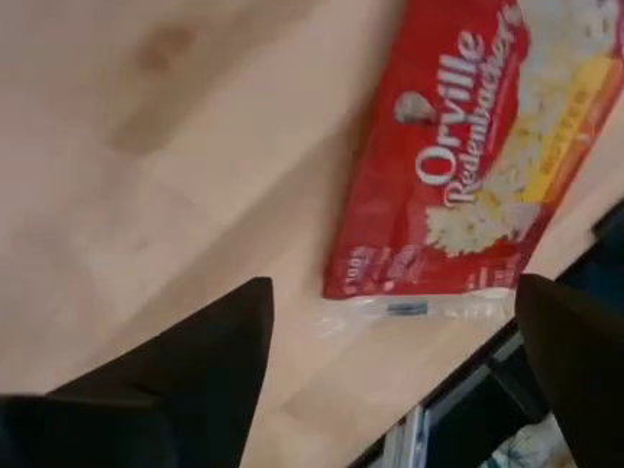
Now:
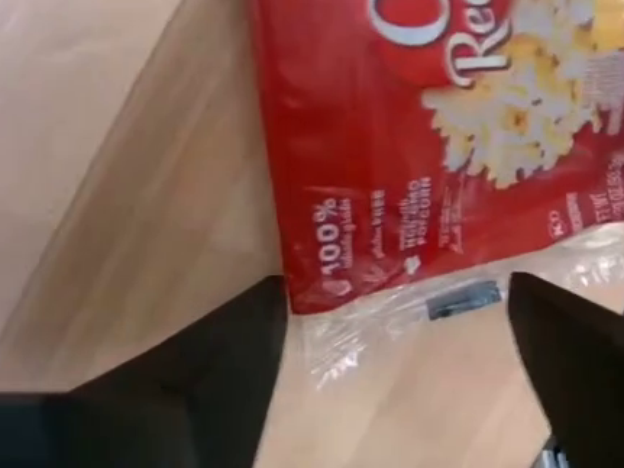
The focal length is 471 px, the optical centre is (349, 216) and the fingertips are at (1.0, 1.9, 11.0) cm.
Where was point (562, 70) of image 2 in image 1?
[501, 208]
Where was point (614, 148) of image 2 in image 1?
[516, 249]
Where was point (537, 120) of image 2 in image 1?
[479, 229]
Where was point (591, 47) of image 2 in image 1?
[520, 199]
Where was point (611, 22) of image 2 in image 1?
[535, 189]
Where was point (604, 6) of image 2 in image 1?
[533, 182]
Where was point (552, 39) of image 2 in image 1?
[501, 193]
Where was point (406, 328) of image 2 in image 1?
[372, 316]
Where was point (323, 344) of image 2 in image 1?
[330, 315]
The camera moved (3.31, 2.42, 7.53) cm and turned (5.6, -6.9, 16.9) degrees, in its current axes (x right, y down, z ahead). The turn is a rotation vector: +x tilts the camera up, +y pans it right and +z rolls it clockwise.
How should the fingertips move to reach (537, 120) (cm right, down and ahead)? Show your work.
Match in image 1: (479, 229)
Lens distortion: small
With the camera's turn undone = (479, 229) rotated by (-5.6, 6.9, -16.9) degrees = (547, 227)
Disparity in y = 227 - 120 = 107 px
Pixels from centre = 227 - 216 = 11 px
Depth = (focal length * move down - pixels from centre * move ahead) / disparity = (471 * 2.42 - 11 * 7.53) / 107 = (1139.82 - 82.83) / 107 = 1056.99 / 107 = 9.9 cm
Right of the camera = (x - centre x) * depth / focal length = (537 - 349) * 9.9 / 471 = 4.0 cm
Down from the camera = (y - centre y) * depth / focal length = (120 - 216) * 9.9 / 471 = -2.0 cm
Offset = (right, down, depth) - fingertips = (4.0, -2.0, 9.9) - (1.0, 1.9, 11.0) = (3.0, -3.9, -1.1) cm
Is that point where the fingertips would close? no
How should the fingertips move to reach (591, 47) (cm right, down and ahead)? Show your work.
Match in image 1: (520, 199)
Lens distortion: small
With the camera's turn undone = (520, 199) rotated by (-5.6, 6.9, -16.9) degrees = (579, 185)
Disparity in y = 185 - 47 = 138 px
Pixels from centre = 185 - 216 = -31 px
Depth = (focal length * move down - pixels from centre * move ahead) / disparity = (471 * 2.42 - (-31) * 7.53) / 138 = (1139.82 - (-233.43)) / 138 = 1373.25 / 138 = 10.0 cm
Right of the camera = (x - centre x) * depth / focal length = (591 - 349) * 10.0 / 471 = 5.1 cm
Down from the camera = (y - centre y) * depth / focal length = (47 - 216) * 10.0 / 471 = -3.6 cm
Offset = (right, down, depth) - fingertips = (5.1, -3.6, 10.0) - (1.0, 1.9, 11.0) = (4.1, -5.5, -1.0) cm
Is that point where the fingertips would close? no
